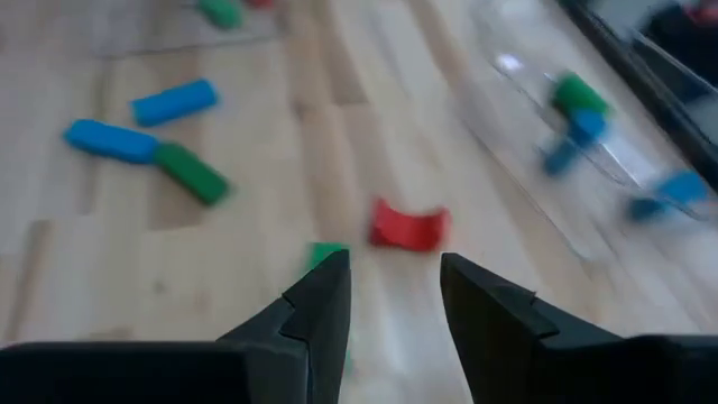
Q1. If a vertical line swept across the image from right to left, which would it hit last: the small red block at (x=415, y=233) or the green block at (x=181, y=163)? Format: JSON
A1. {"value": "the green block"}

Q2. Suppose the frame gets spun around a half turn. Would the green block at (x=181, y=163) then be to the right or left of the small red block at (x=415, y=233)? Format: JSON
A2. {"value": "right"}

